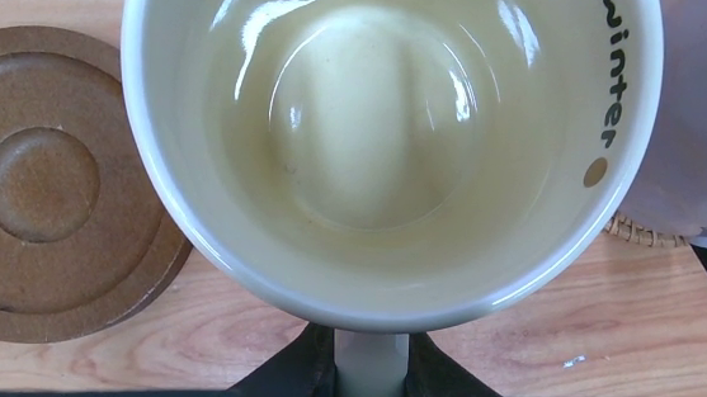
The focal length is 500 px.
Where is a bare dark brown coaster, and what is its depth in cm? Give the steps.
Location: (70, 242)
Edges: (74, 33), (74, 336)
Span in the image = 336 - 33 = 303 px
Physical span ≈ 10.5 cm
Depth = focal length * physical span / span in the image = 500 * 10.5 / 303 = 17.3 cm
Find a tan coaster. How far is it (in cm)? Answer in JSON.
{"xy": [621, 227], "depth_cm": 18.6}
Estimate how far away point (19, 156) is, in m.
0.174
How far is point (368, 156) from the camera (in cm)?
12.9
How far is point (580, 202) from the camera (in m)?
0.090
